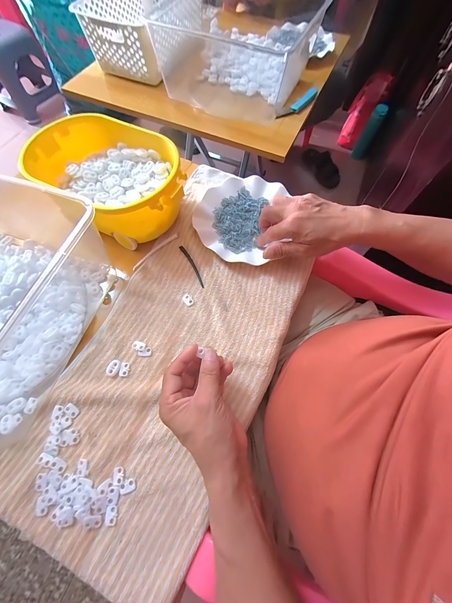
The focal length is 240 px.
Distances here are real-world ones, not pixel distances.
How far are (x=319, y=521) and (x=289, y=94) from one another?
80.5 cm

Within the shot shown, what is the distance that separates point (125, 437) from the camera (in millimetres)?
304

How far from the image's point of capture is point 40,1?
2.588 ft

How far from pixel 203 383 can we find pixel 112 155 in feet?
1.350

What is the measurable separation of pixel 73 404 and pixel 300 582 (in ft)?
1.108

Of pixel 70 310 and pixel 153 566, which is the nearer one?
pixel 153 566

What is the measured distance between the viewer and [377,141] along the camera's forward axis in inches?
46.22

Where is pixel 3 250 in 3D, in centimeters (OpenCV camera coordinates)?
(-35.0, -8.1, 38.1)

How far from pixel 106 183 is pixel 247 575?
0.524 meters

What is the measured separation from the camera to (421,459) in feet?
0.588

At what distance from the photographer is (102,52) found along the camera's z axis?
0.590m

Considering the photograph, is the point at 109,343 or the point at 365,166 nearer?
the point at 109,343

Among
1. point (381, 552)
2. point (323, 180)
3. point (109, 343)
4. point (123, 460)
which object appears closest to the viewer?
point (381, 552)

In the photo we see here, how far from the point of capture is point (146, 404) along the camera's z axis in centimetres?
31.4

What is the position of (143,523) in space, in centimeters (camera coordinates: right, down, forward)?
(-9.3, 25.0, 27.2)

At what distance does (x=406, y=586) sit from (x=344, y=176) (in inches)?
57.04

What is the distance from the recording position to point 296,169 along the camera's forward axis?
1.149 metres

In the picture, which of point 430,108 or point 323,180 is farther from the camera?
point 323,180

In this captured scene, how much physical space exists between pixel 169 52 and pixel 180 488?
879 mm

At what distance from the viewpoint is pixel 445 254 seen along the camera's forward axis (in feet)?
1.049

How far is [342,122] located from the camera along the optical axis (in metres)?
1.490

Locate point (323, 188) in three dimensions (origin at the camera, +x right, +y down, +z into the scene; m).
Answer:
(0.484, -0.562, 1.204)

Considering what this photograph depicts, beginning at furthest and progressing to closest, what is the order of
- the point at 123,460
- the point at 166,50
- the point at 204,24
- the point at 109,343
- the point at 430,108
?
the point at 204,24
the point at 166,50
the point at 430,108
the point at 109,343
the point at 123,460
